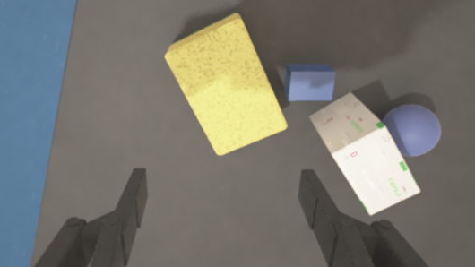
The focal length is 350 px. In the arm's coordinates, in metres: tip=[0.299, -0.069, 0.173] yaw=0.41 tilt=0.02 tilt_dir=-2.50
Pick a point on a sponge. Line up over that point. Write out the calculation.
Sponge: pixel (226, 84)
Going straight down, the gripper lands at: (220, 108)
Offset right in the picture ~ 0.004 m
Offset up in the picture ~ 0.019 m
Picture right, in the arm's axes = (cos(yaw), sin(yaw)) = (cos(0.41), sin(0.41)) = (0.917, 0.399)
Picture up, in the arm's axes = (-sin(yaw), cos(yaw)) = (-0.399, 0.917)
Move = offset right * picture right + offset up * picture up = 0.004 * (0.917, 0.399) + 0.019 * (-0.399, 0.917) = (-0.004, 0.019) m
Target = tip + move = (0.299, -0.069) + (-0.004, 0.019) = (0.295, -0.050) m
Distance to move = sqrt((-0.004)**2 + 0.019**2) = 0.019 m
Lined up to begin with (within 0.02 m)? 0.019 < 0.02, so yes
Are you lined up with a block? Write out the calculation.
Block: pixel (309, 81)
Going straight down, the gripper lands at: (220, 108)
Offset right in the picture ~ 0.069 m
Offset up in the picture ~ 0.017 m
Picture right, in the arm's axes = (cos(yaw), sin(yaw)) = (cos(0.41), sin(0.41)) = (0.917, 0.399)
Picture up, in the arm's axes = (-sin(yaw), cos(yaw)) = (-0.399, 0.917)
Move = offset right * picture right + offset up * picture up = 0.069 * (0.917, 0.399) + 0.017 * (-0.399, 0.917) = (0.056, 0.043) m
Target = tip + move = (0.299, -0.069) + (0.056, 0.043) = (0.355, -0.026) m
Distance to move = sqrt(0.056**2 + 0.043**2) = 0.071 m
Lined up (within 0.02 m)? 0.071 >= 0.02, so no
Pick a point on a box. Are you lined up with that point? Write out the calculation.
Box: pixel (365, 153)
Going straight down, the gripper lands at: (220, 108)
Offset right in the picture ~ 0.102 m
Offset up in the picture ~ -0.021 m
Picture right, in the arm's axes = (cos(yaw), sin(yaw)) = (cos(0.41), sin(0.41)) = (0.917, 0.399)
Picture up, in the arm's axes = (-sin(yaw), cos(yaw)) = (-0.399, 0.917)
Move = offset right * picture right + offset up * picture up = 0.102 * (0.917, 0.399) + (-0.021) * (-0.399, 0.917) = (0.102, 0.021) m
Target = tip + move = (0.299, -0.069) + (0.102, 0.021) = (0.401, -0.048) m
Distance to move = sqrt(0.102**2 + 0.021**2) = 0.104 m
Lined up (within 0.02 m)? 0.104 >= 0.02, so no
